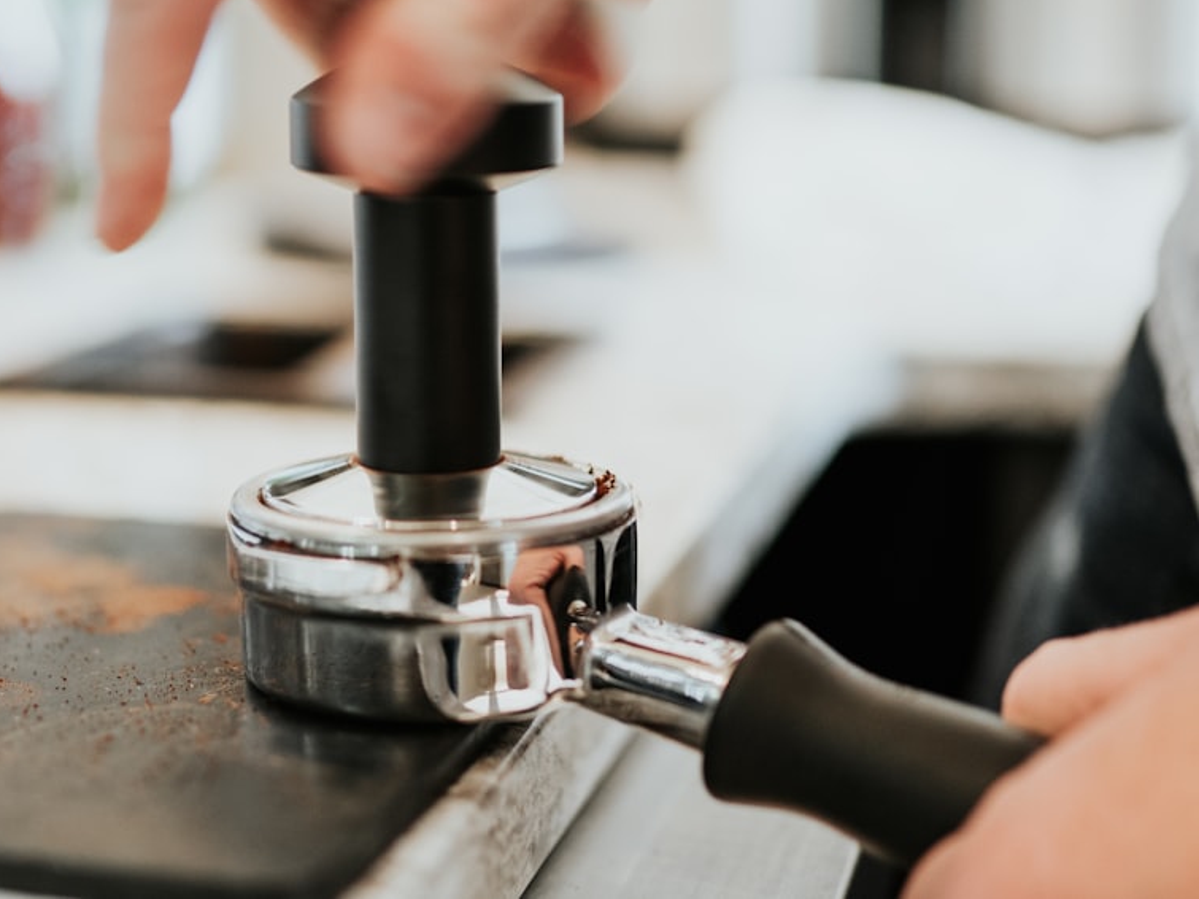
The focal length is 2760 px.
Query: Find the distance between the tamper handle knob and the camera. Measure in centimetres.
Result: 46.8 cm
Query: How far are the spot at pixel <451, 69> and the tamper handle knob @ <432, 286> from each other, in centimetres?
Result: 4.2 cm
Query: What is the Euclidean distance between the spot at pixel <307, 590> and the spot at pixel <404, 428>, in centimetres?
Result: 3.3 cm
